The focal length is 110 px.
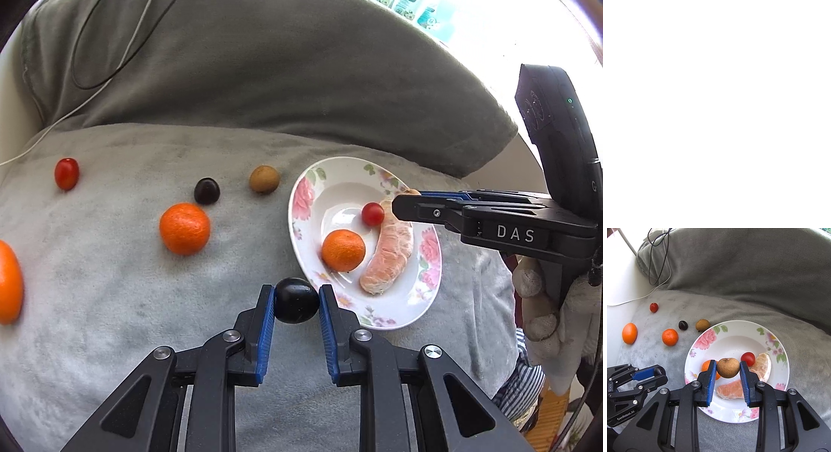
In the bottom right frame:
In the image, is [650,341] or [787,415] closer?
[787,415]

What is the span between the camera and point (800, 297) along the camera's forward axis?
14.6 cm

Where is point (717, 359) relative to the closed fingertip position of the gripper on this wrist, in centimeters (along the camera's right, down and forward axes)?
(-1.5, 0.5, 7.1)

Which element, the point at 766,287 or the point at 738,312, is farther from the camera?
the point at 738,312

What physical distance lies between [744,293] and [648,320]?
0.32 m

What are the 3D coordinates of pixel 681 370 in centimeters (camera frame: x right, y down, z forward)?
(-8.2, 6.6, 21.6)

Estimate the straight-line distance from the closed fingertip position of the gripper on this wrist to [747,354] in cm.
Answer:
5.7

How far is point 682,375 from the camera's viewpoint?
0.695 ft

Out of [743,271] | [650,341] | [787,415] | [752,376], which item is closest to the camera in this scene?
[787,415]

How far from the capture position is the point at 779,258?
0.11 meters

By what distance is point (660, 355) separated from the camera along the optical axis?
9.65 inches

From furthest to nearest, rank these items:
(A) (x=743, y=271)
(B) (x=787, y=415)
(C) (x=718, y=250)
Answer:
1. (A) (x=743, y=271)
2. (C) (x=718, y=250)
3. (B) (x=787, y=415)

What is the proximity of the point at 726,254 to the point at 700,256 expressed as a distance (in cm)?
6.1

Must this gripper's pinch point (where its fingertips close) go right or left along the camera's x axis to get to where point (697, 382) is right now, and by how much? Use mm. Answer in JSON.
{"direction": "left", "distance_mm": 29}

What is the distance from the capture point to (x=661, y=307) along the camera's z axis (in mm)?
303

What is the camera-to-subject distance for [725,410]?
0.493 feet

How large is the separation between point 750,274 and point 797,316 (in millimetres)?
144

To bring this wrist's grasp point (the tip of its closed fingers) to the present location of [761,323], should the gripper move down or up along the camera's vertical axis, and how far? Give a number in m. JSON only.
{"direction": "up", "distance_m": 0.066}

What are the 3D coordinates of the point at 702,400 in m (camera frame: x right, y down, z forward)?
(-0.013, 0.043, 0.067)

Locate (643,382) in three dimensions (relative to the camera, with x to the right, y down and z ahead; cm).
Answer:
(-11.1, 6.3, 11.7)

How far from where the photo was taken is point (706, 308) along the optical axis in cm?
25.0

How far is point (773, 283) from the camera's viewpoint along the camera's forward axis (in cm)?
16.0

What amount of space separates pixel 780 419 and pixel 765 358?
132 millimetres

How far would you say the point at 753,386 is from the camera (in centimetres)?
7.5

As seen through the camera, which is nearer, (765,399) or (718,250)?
(765,399)

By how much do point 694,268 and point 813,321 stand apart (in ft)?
1.01

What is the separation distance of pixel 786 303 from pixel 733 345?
0.15m
